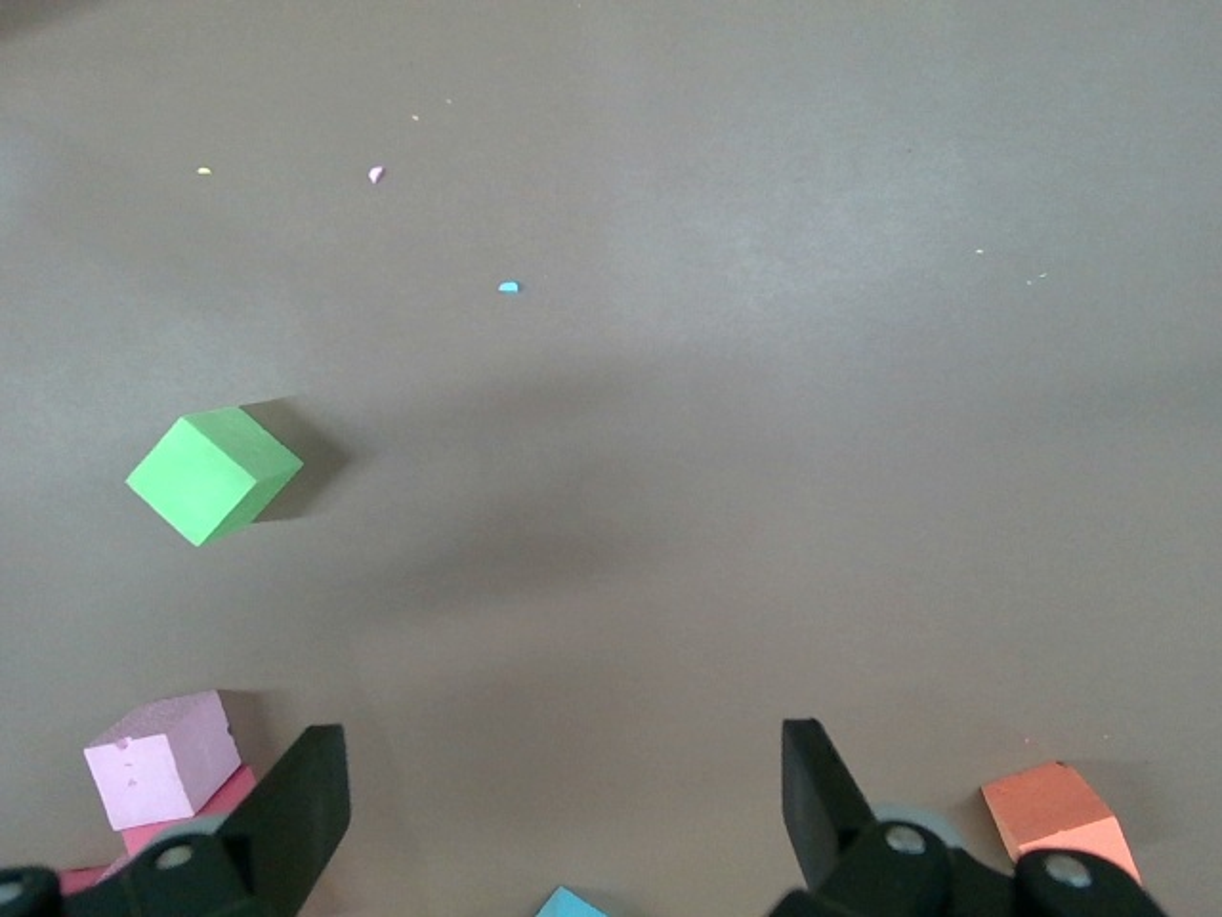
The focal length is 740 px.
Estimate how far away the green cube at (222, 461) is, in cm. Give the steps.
True span ≈ 8.0 cm
Opposite edges: (168, 522), (256, 424)
Span in pixels = √((256 - 168)² + (522 - 424)²) = 132 px
Distance from the camera = focal length · true span / span in pixels = 740 · 8.0 / 132 = 44.8 cm
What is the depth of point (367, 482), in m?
0.498
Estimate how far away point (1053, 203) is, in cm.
43.5
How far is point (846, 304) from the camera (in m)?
0.455
